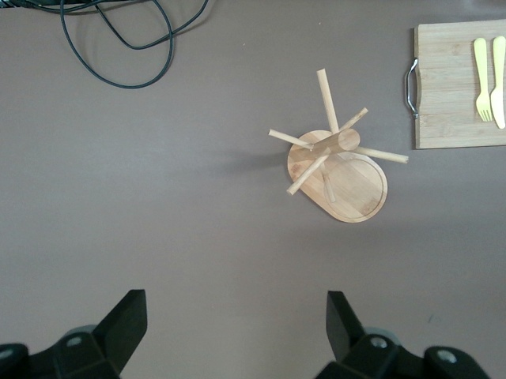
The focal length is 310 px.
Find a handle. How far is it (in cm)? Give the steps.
Position in the image: (480, 45)
Edges: (479, 38), (483, 91)
Size in pixels = √((483 - 479)² + (91 - 38)²) = 53 px
True size ≈ 10.1 cm
Depth = focal length · true size / size in pixels = 310 · 10.1 / 53 = 59.1 cm
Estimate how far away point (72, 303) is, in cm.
64.9
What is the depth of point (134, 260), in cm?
64.1
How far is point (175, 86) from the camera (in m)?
0.615
